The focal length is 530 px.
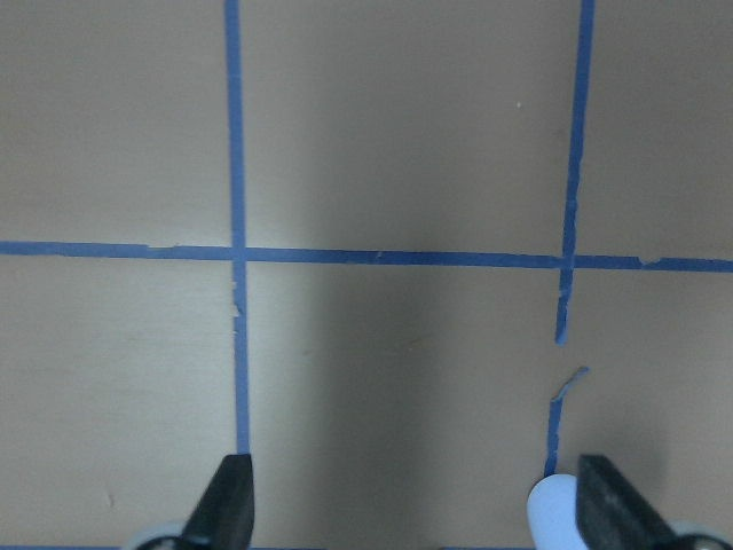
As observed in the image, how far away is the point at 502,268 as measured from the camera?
1.295ft

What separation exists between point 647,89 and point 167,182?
1.139 feet

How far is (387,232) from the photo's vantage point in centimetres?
38.8

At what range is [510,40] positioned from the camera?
369mm

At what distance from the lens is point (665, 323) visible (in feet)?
1.333

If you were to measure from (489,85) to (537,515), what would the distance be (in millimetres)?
316

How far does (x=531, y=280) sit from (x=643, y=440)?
0.529ft

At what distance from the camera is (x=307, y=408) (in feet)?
1.336

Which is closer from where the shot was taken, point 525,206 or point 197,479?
point 525,206

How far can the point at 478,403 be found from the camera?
16.19 inches

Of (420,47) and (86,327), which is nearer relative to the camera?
(420,47)

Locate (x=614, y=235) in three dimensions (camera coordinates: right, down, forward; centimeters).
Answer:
(18.1, -3.1, 39.4)

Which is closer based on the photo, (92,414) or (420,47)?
(420,47)

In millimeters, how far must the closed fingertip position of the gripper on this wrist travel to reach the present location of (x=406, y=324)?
241

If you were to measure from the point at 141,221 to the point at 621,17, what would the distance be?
367 millimetres

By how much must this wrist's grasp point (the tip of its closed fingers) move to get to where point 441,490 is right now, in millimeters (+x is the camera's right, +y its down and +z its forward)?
(45, 112, 261)

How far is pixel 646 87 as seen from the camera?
377 millimetres

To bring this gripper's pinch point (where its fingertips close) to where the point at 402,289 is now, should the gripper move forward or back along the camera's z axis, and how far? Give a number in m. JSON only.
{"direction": "forward", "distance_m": 0.235}

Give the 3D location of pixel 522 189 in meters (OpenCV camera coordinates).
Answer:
(0.111, -0.064, 0.386)

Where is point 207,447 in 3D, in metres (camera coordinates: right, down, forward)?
(-0.125, 0.131, 0.409)

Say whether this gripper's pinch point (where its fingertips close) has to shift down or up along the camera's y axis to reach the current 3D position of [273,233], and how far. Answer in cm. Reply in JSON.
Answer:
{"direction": "up", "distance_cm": 8.9}

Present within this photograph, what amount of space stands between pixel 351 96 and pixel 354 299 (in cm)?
14.5

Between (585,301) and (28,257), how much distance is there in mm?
411

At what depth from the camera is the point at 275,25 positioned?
14.24 inches

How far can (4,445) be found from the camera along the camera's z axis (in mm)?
404
